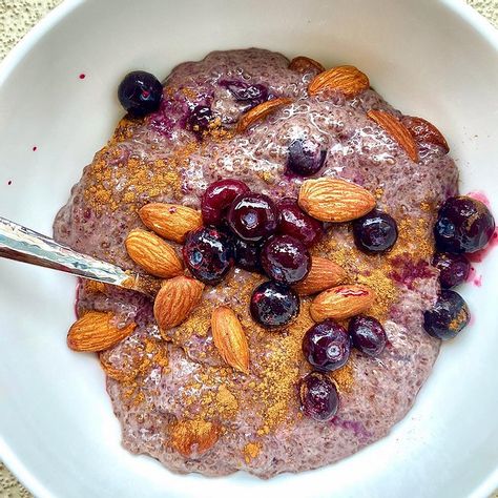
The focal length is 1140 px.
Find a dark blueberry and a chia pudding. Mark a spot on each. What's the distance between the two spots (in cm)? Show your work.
Dark blueberry: pixel (463, 225), depth ≈ 33.5 cm
Chia pudding: pixel (186, 354), depth ≈ 33.7 cm
Offset in the image plane ≈ 9.0 cm
Depth offset = 33.7 - 33.5 = 0.2 cm
Distance = √(offset in the image plane² + depth offset²) = √(9.0² + 0.2²) = 9.0 cm
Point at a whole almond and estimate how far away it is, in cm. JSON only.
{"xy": [334, 200], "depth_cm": 33.0}
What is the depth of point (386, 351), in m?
0.337
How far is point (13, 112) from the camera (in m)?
0.327
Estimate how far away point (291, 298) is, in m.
0.329
